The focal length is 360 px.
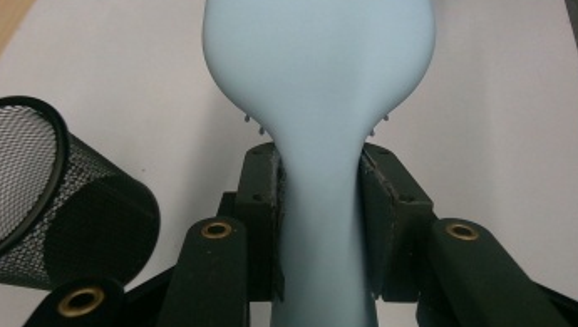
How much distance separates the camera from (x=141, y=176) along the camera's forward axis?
0.874 feet

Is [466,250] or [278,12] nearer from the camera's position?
[466,250]

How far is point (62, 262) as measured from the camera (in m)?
0.18

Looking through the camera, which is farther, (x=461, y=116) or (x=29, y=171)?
(x=461, y=116)

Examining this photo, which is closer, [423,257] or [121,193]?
[423,257]

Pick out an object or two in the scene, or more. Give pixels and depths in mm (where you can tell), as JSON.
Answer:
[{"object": "mesh cup", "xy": [9, 195]}, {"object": "hairbrush", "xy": [319, 56], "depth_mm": 86}]

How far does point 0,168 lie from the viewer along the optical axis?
0.21 meters

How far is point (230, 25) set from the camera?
0.286 feet

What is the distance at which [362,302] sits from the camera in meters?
0.09

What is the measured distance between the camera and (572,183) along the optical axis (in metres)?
0.22

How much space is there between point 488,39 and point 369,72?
232mm

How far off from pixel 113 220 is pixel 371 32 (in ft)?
0.57

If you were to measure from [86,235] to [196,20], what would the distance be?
22.1cm

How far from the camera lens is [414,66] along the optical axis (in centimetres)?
8.8

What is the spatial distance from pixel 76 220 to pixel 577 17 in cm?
135.2

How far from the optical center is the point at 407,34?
8.7 centimetres

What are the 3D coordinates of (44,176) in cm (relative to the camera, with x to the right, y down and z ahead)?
(-15.5, 0.8, 22.8)

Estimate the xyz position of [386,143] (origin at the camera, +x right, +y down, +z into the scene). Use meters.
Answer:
(0.065, -0.014, 0.245)
